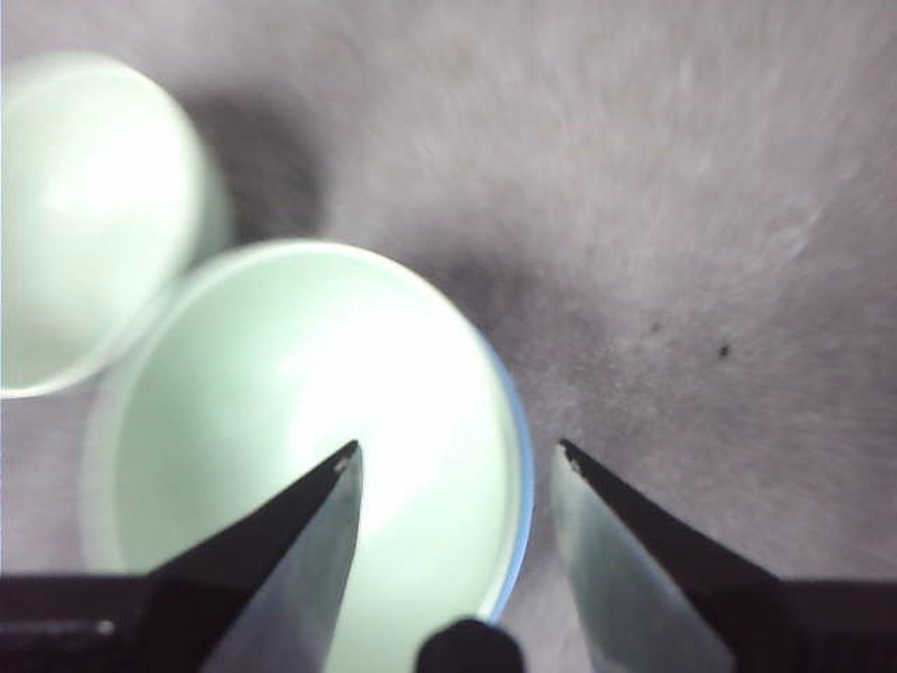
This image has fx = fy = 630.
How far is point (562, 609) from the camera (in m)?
0.216
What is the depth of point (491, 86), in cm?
26.9
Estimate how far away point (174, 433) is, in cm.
21.3
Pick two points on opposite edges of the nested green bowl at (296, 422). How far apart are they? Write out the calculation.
Real span ≈ 13.7 cm
Opposite edges: (125, 364), (526, 538)
Span in the image = √((526 - 125)² + (538 - 364)²) = 437 px
